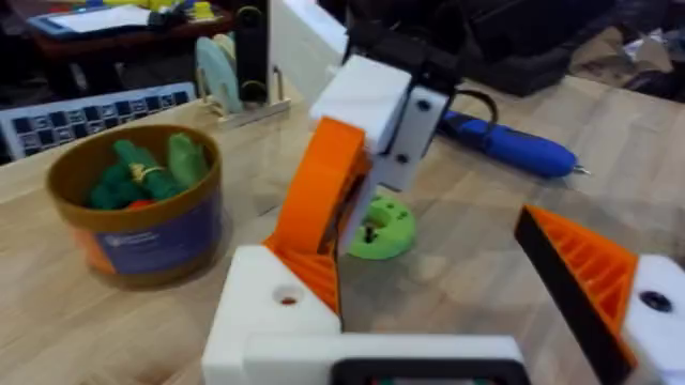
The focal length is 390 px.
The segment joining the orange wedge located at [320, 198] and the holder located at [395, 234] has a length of 27.4 centimeters.
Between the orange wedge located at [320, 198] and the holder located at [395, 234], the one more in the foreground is the orange wedge.
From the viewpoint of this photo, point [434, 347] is 8.6 centimeters away.
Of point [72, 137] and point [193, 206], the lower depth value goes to point [193, 206].
